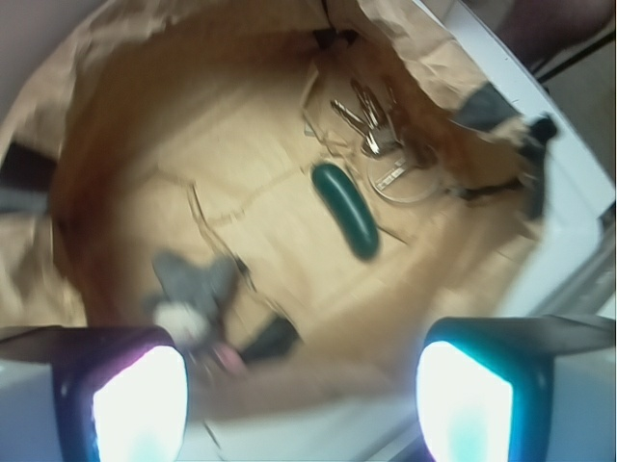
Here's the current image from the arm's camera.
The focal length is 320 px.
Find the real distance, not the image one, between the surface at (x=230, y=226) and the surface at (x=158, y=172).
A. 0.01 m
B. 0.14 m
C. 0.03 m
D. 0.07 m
D.
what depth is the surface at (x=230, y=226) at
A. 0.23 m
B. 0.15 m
A.
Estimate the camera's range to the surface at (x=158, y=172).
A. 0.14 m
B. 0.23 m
B.
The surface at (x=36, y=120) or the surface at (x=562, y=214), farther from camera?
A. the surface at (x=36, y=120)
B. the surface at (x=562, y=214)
B.
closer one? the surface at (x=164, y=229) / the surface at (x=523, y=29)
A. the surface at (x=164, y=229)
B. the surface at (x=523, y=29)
A.
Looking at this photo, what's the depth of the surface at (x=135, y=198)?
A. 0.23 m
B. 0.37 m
A.
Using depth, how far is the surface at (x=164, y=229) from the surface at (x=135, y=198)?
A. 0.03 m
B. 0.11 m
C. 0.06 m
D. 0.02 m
A.
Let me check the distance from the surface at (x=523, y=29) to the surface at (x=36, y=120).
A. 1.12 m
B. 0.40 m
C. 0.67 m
C.
